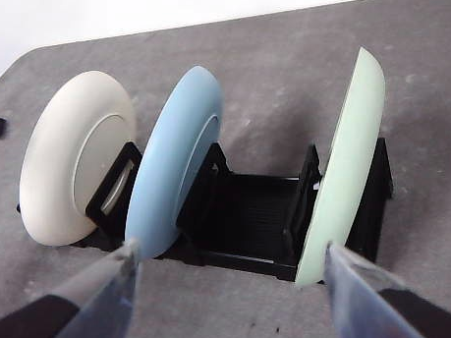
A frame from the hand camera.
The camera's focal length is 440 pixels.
(1) Sideways move to line up with the rack at (249, 220), please. (Unit: inches)
Solution: Right by 0.7 in.
(2) How far forward along the approach axis does the rack at (249, 220) sit relative to the gripper's fingertips?
[a] 12.4 in [b] 23.0 in [c] 6.7 in
Solution: a
